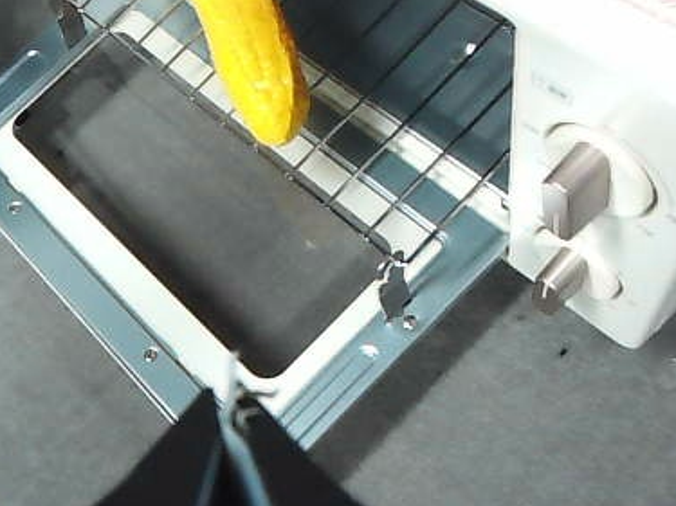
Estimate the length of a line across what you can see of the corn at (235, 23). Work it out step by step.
Actual span: about 3.5 cm
Endpoints: (206, 35), (280, 7)
Span in the image = sqrt((280 - 206)^2 + (35 - 7)^2) = 79 px
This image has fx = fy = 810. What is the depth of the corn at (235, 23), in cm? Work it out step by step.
Depth = focal length * actual span / span in the image = 810 * 3.5 / 79 = 35.9 cm
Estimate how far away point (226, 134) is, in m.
0.473
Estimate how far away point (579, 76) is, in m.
0.220
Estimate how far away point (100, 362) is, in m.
0.439
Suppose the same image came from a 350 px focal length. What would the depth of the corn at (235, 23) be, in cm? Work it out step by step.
Depth = focal length * actual span / span in the image = 350 * 3.5 / 79 = 15.5 cm
